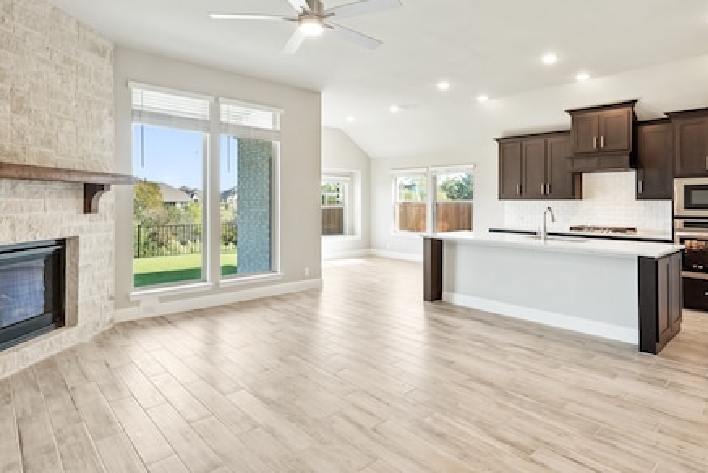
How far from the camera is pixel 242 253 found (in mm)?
6004

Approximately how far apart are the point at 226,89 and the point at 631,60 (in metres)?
5.13

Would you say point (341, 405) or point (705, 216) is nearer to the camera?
point (341, 405)

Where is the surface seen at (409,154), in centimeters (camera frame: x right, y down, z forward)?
(133, -198, 985)

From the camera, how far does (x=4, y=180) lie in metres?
3.50

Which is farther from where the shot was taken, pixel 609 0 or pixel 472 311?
pixel 472 311

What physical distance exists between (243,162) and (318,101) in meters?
1.62

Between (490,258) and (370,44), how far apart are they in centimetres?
307

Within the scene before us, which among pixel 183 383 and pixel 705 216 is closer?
pixel 183 383

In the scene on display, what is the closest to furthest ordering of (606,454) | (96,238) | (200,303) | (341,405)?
(606,454), (341,405), (96,238), (200,303)

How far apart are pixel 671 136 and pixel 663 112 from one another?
38 centimetres

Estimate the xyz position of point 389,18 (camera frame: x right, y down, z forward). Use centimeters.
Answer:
(34, -205, 377)

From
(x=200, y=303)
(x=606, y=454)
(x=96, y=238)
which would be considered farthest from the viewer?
(x=200, y=303)

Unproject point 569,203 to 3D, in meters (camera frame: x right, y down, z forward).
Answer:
(3.66, -0.58, 6.93)

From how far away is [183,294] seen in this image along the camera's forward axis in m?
5.40

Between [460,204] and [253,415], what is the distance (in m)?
7.13

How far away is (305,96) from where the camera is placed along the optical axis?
6.36m

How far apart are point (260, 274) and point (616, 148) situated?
5.43 metres

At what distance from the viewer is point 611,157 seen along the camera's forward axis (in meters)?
5.88

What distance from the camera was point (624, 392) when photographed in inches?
120

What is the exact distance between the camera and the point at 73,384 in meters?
3.40

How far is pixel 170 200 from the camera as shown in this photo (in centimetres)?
527

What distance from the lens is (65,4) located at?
3695 millimetres
